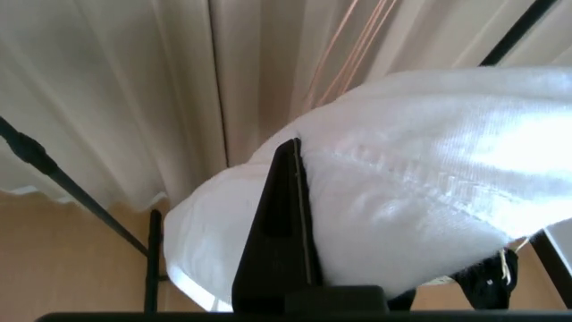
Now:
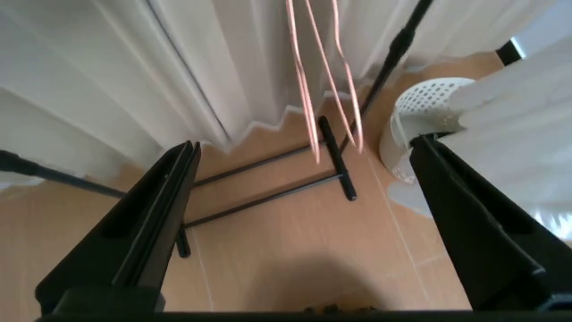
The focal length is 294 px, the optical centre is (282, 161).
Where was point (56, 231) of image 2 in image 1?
[16, 253]
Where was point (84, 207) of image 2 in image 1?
[58, 234]
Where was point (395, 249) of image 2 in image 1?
out of view
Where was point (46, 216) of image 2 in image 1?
[13, 234]
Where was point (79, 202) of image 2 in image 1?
[54, 227]
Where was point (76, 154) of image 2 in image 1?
[76, 175]
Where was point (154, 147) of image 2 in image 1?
[155, 187]
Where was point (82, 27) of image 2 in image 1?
[145, 57]
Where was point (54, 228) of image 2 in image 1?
[16, 250]
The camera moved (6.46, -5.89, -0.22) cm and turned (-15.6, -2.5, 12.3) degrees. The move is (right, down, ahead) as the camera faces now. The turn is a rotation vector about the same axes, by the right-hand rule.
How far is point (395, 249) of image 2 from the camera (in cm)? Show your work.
Same point in image 1: out of view, so can't triangulate
Depth ≈ 121.8 cm
